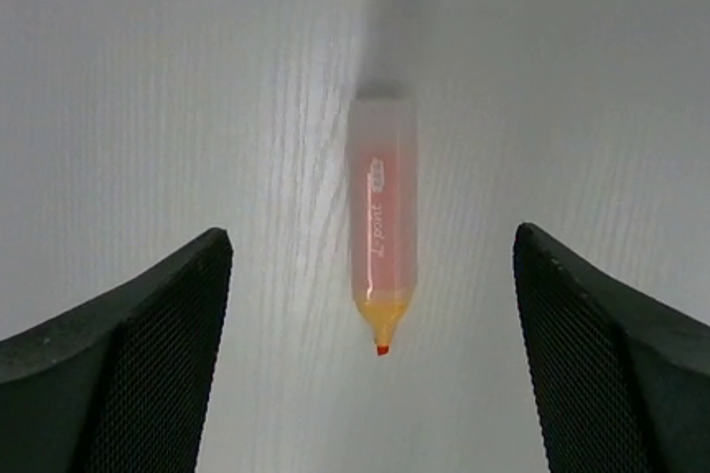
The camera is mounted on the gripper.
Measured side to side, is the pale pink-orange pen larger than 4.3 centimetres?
No.
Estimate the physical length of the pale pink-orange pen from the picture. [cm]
Approx. 10.4 centimetres.
